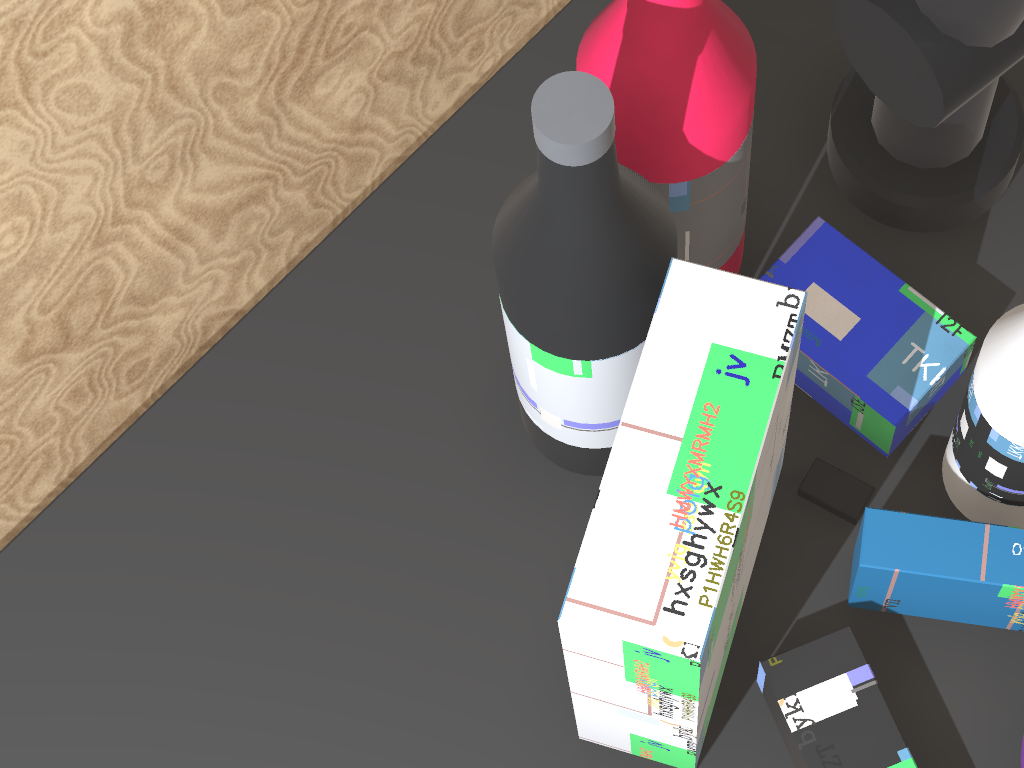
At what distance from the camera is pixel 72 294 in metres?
1.255

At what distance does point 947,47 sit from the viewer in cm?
94.1

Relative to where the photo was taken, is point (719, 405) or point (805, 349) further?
point (805, 349)

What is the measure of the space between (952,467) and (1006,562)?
71mm

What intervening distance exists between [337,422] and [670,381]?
0.272 metres

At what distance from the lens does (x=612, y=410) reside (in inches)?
38.34

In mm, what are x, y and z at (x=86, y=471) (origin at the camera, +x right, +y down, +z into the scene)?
(-208, 43, 1074)

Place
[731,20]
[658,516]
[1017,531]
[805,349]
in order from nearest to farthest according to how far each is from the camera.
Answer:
1. [658,516]
2. [731,20]
3. [1017,531]
4. [805,349]

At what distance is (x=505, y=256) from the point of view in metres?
0.884

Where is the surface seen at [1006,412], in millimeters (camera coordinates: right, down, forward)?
(204, 12, 907)

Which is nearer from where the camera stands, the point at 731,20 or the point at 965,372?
the point at 731,20

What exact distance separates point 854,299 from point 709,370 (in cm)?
20.6

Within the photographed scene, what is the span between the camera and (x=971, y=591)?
0.968 meters

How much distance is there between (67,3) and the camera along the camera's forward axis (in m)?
1.062

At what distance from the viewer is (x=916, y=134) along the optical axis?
103.6 cm

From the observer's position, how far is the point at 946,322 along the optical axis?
3.359 ft

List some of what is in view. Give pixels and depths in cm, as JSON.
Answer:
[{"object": "box", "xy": [681, 512], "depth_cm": 82.6}]

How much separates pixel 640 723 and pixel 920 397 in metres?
0.206
